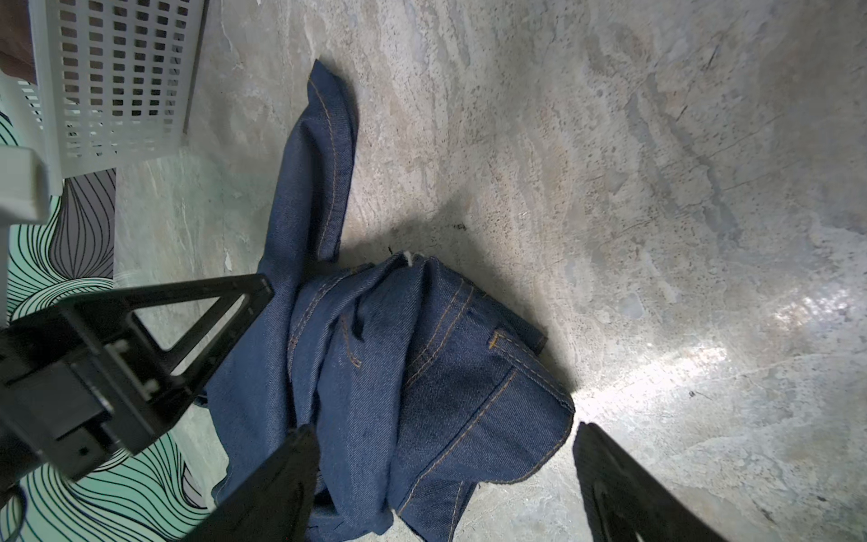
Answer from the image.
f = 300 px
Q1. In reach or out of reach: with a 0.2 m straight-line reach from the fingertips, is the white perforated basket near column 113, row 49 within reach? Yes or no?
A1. No

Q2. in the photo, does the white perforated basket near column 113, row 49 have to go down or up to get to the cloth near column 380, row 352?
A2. Down

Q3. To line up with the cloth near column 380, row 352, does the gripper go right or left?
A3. Left

